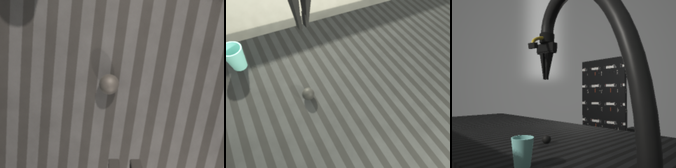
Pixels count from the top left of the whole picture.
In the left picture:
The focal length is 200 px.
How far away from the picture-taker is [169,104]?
422 millimetres

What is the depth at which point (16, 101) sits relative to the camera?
1.342 feet

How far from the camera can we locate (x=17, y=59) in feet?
1.281

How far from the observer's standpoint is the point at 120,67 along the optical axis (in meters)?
0.400

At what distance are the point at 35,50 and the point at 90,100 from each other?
149mm

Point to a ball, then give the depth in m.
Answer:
(108, 84), 0.367 m

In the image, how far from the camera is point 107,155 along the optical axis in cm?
44.3

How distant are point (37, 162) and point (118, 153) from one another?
180 mm

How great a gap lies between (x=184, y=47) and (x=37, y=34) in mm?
295

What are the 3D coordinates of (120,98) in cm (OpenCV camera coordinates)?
(1.8, 3.0, 41.5)

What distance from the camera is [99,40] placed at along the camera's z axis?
38.7cm

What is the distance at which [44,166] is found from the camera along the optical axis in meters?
0.444

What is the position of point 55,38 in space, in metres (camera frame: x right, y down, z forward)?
(-0.110, -0.090, 0.384)

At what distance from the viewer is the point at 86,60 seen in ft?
1.296
